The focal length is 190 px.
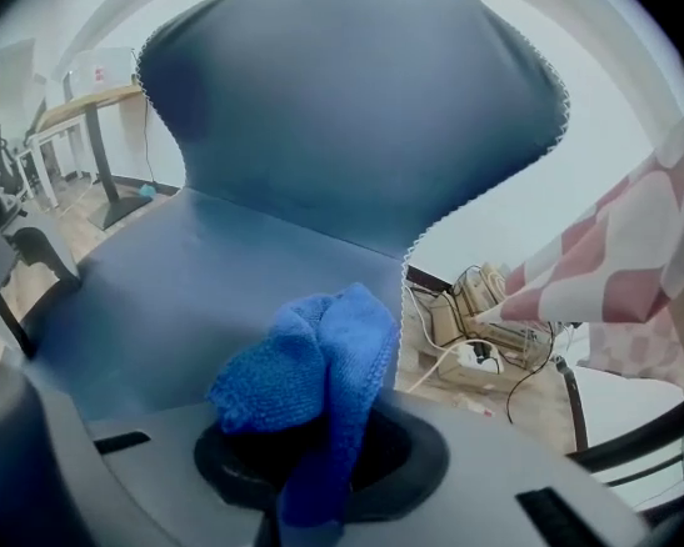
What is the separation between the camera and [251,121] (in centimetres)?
16.6

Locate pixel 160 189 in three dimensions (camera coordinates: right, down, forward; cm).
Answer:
(-118.2, -59.2, 88.0)

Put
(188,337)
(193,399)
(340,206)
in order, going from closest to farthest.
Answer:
(193,399) → (188,337) → (340,206)

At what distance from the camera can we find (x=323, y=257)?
0.674 feet

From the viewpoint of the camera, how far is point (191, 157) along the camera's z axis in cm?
20.4

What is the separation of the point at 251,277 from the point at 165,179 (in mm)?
1377

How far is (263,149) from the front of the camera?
0.609ft

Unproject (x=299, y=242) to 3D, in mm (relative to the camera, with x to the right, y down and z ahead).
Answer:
(-49, -36, 213)

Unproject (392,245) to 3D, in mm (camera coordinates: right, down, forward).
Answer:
(61, -34, 227)

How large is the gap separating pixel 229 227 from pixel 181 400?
187mm

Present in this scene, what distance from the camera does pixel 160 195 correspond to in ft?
2.93

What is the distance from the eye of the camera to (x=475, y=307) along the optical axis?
640 mm

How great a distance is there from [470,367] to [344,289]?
626mm

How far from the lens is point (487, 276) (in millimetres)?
676

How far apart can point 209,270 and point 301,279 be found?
0.295ft

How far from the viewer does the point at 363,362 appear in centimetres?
8.8

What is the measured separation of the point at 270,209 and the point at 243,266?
103 millimetres

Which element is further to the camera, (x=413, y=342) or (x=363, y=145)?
(x=413, y=342)

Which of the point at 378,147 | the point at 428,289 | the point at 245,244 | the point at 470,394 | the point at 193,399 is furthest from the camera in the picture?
the point at 428,289

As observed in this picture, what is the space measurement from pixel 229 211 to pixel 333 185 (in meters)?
0.14

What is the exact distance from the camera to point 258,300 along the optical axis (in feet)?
0.48

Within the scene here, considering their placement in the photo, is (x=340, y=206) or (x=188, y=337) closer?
(x=188, y=337)

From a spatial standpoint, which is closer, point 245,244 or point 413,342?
point 245,244
